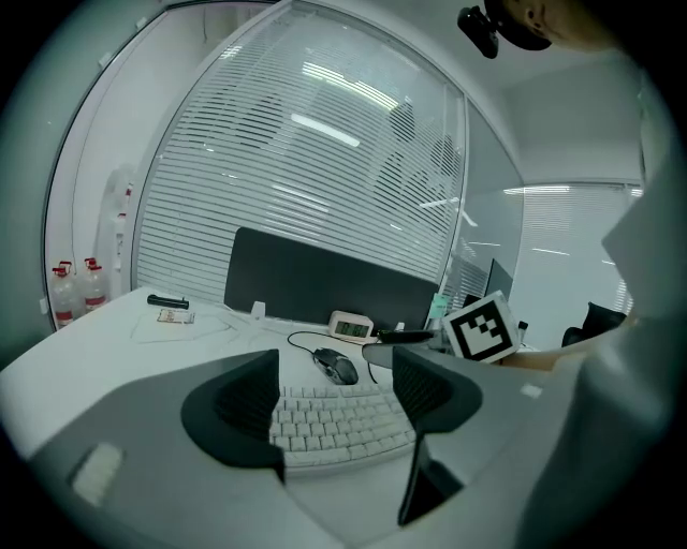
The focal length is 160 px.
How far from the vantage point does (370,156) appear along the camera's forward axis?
0.53 meters

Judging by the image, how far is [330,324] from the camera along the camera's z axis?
1.607 feet

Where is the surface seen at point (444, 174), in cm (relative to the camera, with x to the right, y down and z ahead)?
(52.5, -50.7, 67.0)

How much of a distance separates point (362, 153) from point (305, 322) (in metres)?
0.63

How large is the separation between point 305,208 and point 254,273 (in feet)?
0.83

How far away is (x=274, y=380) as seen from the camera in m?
0.08

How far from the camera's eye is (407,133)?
56.5 cm

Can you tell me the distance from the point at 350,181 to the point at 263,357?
0.58m

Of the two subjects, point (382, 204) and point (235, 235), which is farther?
point (382, 204)

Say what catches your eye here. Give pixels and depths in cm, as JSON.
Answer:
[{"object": "white keyboard", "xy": [339, 419], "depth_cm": 18.9}, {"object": "dark wired mouse", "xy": [337, 367], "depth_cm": 30.5}]

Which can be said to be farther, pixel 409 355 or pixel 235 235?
pixel 235 235

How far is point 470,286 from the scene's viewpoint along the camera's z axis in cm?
85.1

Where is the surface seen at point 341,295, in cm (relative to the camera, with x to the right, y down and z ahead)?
(-0.1, 7.2, 51.9)

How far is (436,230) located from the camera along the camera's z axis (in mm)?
694

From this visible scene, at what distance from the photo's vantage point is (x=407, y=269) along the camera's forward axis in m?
0.67

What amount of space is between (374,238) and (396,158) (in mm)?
363

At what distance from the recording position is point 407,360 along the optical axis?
0.249 ft

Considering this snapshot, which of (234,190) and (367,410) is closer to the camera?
(367,410)
